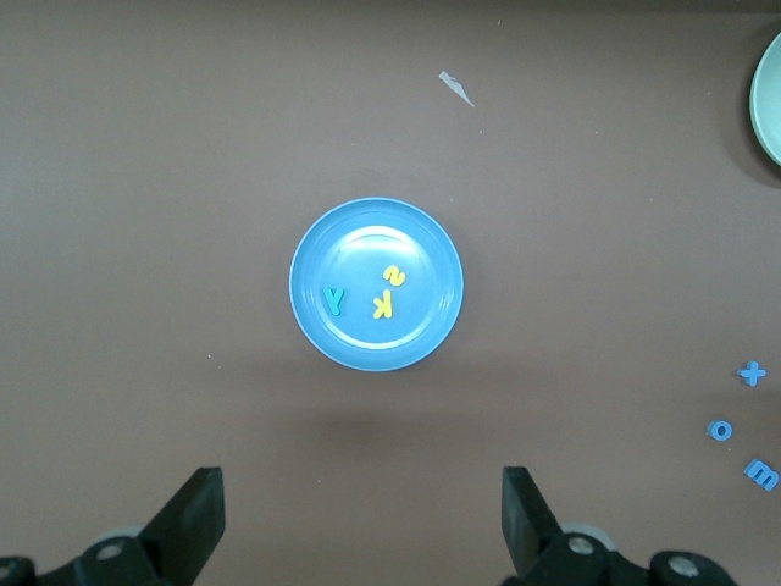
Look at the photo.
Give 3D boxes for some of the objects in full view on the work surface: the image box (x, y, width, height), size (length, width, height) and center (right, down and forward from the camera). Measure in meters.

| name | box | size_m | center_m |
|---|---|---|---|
| blue plate | [289, 198, 175, 173] | [0.193, 0.193, 0.019] | [-0.016, -0.009, 0.552] |

